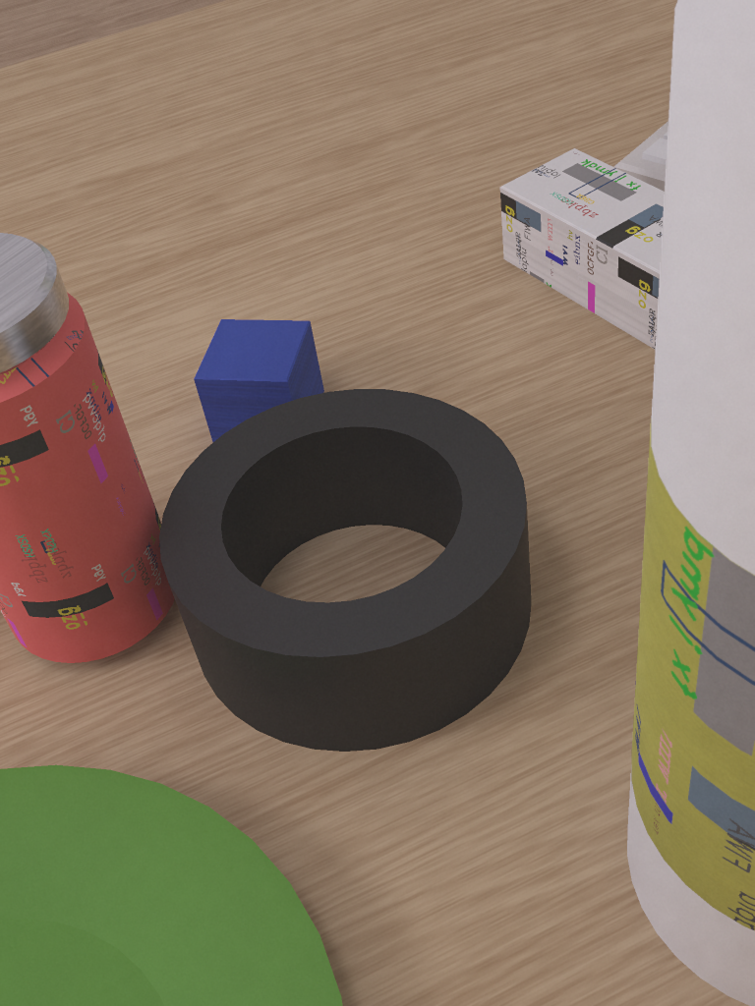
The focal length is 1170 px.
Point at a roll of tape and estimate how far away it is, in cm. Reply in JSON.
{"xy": [378, 642], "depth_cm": 32.6}
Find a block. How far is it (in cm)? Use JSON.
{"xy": [256, 369], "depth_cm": 43.8}
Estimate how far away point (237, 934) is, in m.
0.309
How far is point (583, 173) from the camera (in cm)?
50.3
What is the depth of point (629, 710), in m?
0.357
